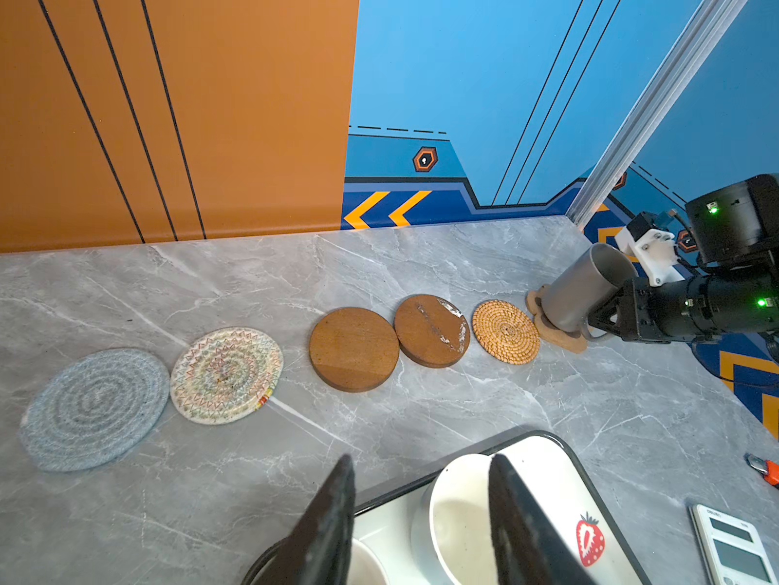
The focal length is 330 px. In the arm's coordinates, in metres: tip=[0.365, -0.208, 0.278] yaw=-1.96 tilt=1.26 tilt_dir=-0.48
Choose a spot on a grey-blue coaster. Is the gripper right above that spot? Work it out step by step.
Grey-blue coaster: at (99, 407)
Where the gripper would land: (336, 583)
Offset right in the picture ≈ -0.238 m
Offset up in the picture ≈ 0.114 m
Picture right, in the arm's axes = (cos(yaw), sin(yaw)) = (cos(-1.96), sin(-1.96)) = (-0.379, -0.925)
Picture up, in the arm's axes = (-sin(yaw), cos(yaw)) = (0.925, -0.379)
Move = offset right × picture right + offset up × picture up = -0.238 × (-0.379, -0.925) + 0.114 × (0.925, -0.379) = (0.196, 0.177) m
Goal = tip + move = (0.365, -0.208) + (0.196, 0.177) = (0.561, -0.031) m
Length of the move = √(0.196² + 0.177²) = 0.264 m
Lined up (within 0.02 m)? 0.264 ≥ 0.02, so no
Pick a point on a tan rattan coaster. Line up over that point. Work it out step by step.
Tan rattan coaster: at (504, 330)
Where the gripper would land: (336, 583)
Offset right in the picture ≈ 0.202 m
Offset up in the picture ≈ 0.275 m
Picture right, in the arm's axes = (cos(yaw), sin(yaw)) = (cos(-1.96), sin(-1.96)) = (-0.379, -0.925)
Picture up, in the arm's axes = (-sin(yaw), cos(yaw)) = (0.925, -0.379)
Move = offset right × picture right + offset up × picture up = 0.202 × (-0.379, -0.925) + 0.275 × (0.925, -0.379) = (0.178, -0.291) m
Goal = tip + move = (0.365, -0.208) + (0.178, -0.291) = (0.543, -0.499) m
Length of the move = √(0.178² + (-0.291)²) = 0.341 m
Lined up before moving (within 0.02 m)? 0.341 ≥ 0.02, so no
